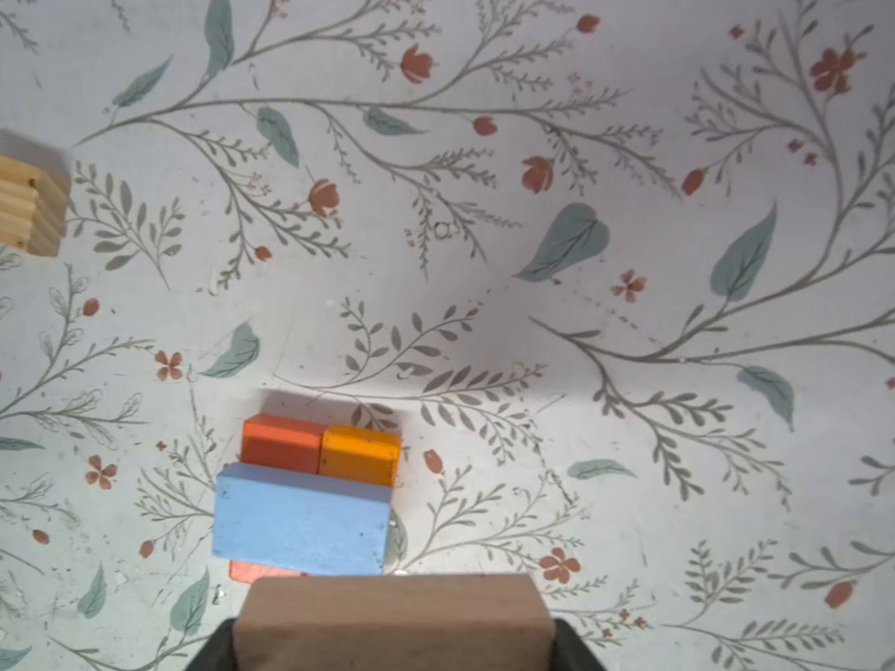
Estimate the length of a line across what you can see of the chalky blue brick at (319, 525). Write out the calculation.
True span ≈ 5.9 cm
Edge pixels: (215, 508), (386, 536)
Span in the image = √((386 - 215)² + (536 - 508)²) = 173 px
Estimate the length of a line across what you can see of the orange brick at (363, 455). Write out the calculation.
True span ≈ 2.9 cm
Edge pixels: (320, 448), (398, 461)
Span in the image = √((398 - 320)² + (461 - 448)²) = 79 px
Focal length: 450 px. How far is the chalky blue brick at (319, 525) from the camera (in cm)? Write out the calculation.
Depth = focal length × true span / span in the image = 450 × 5.9 / 173 = 15.3 cm
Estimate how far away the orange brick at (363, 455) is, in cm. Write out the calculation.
Depth = focal length × true span / span in the image = 450 × 2.9 / 79 = 16.5 cm
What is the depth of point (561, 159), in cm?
15.7
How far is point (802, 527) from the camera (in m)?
0.17
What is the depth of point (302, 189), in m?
0.17
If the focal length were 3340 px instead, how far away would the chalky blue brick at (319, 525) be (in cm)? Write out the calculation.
Depth = focal length × true span / span in the image = 3340 × 5.9 / 173 = 113.9 cm
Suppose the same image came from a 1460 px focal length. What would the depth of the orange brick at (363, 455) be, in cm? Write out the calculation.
Depth = focal length × true span / span in the image = 1460 × 2.9 / 79 = 53.6 cm
